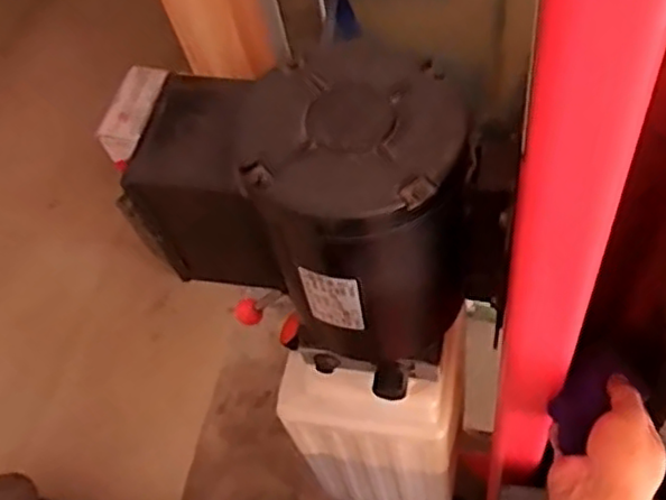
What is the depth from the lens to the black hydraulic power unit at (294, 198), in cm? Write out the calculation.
Edge pixels: (121, 198), (512, 198)
Real size across the view ≈ 31.6 cm
Size in pixels = 512 - 121 = 391 px
Focal length ≈ 730 px
Depth = focal length · real size / size in pixels = 730 · 31.6 / 391 = 59.0 cm
